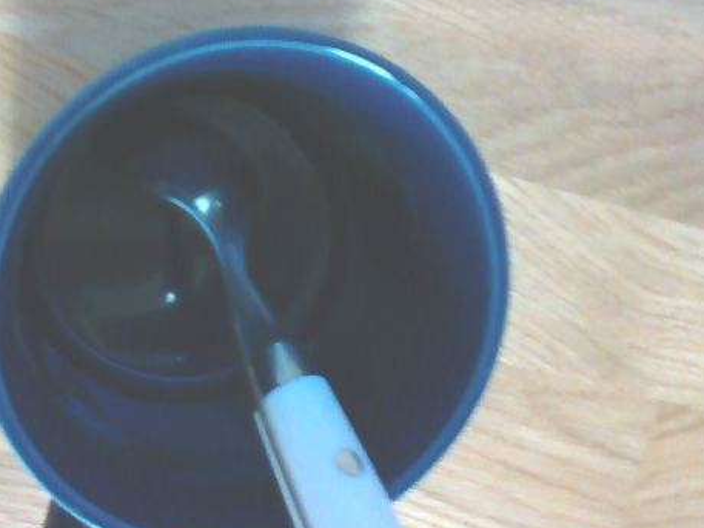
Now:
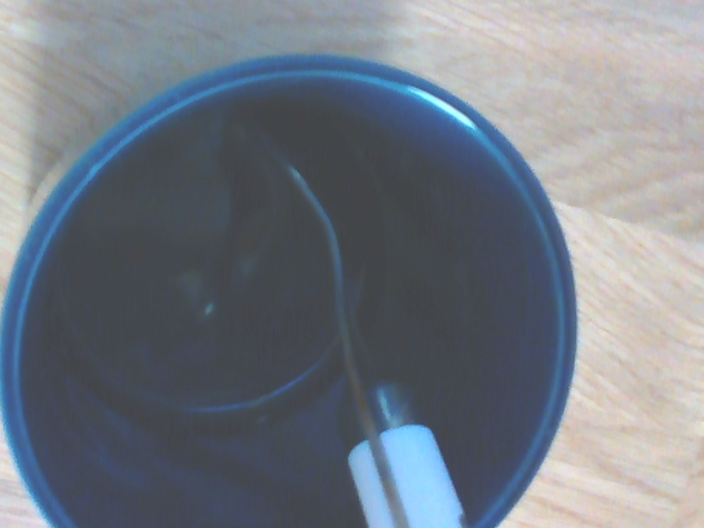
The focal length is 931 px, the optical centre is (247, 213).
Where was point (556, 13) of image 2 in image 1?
out of view
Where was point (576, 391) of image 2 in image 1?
[536, 358]
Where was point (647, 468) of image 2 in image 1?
[608, 431]
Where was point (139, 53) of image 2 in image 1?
[112, 42]
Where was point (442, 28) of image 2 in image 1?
[401, 14]
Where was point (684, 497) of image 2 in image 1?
[645, 459]
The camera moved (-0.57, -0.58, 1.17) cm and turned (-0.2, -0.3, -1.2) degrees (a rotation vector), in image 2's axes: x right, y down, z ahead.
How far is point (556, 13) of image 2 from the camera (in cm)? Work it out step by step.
In image 1: out of view, so can't triangulate
Depth by eye ≈ 23.1 cm
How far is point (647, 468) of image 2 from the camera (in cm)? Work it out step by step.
In image 1: (608, 431)
Lens distortion: small
Corrected for the turn = (608, 431) rotated by (0.2, 0.3, 1.2) degrees = (609, 436)
Shift in x = 609 − 647 = -38 px
Pixels from centre = 609 − 247 = 362 px
Depth = (focal length × move right − pixels from centre × move ahead) / shift = (931 × (-0.57) − 362 × 1.17) / (-38) = (-530.67 − 423.54) / (-38) = -954.21 / (-38) = 25.1 cm
